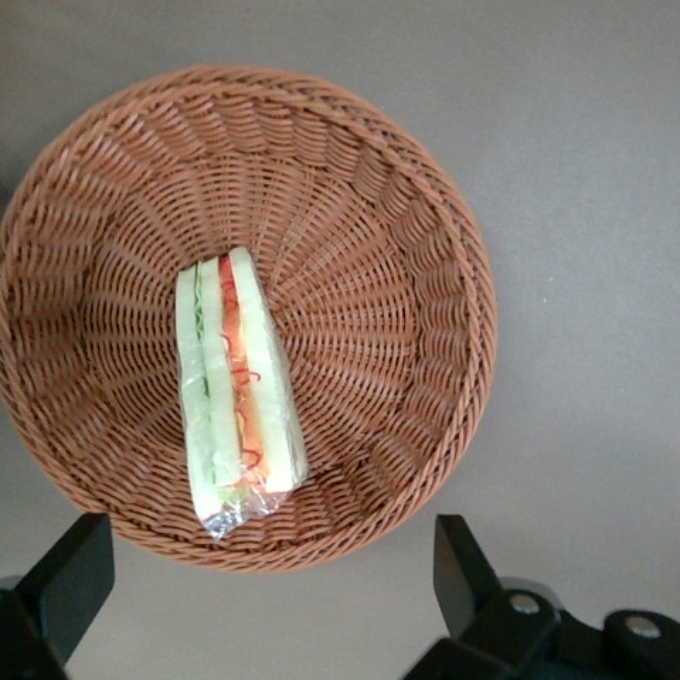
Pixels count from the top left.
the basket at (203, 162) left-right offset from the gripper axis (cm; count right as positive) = -5.6
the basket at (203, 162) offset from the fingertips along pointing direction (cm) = 19.2
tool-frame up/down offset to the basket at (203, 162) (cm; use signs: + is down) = -13.4
